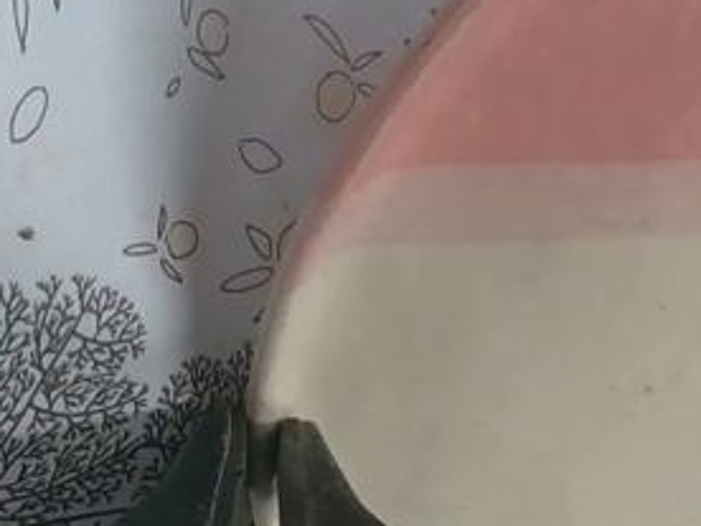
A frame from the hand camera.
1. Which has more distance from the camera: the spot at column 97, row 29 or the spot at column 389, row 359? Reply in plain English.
Measured from the camera, the farther of the spot at column 389, row 359 and the spot at column 97, row 29 is the spot at column 389, row 359.
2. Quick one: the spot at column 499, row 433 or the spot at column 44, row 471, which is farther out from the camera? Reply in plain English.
Measured from the camera, the farther of the spot at column 44, row 471 and the spot at column 499, row 433 is the spot at column 499, row 433.
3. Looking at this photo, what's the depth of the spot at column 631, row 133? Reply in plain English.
The camera's distance to the spot at column 631, row 133 comes out to 0.130 metres.
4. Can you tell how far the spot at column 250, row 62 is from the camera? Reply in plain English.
From the lens, the spot at column 250, row 62 is about 0.142 metres away.
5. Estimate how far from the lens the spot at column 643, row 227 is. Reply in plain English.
The image puts the spot at column 643, row 227 at a depth of 0.138 metres.
